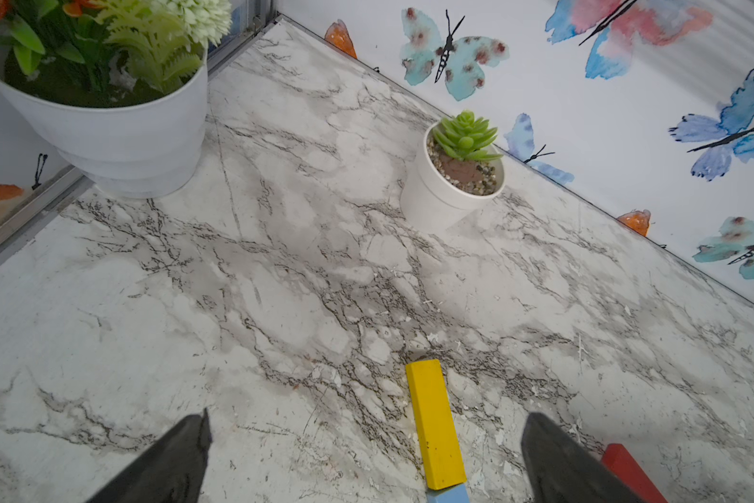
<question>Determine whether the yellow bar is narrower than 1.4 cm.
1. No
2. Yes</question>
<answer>1.</answer>
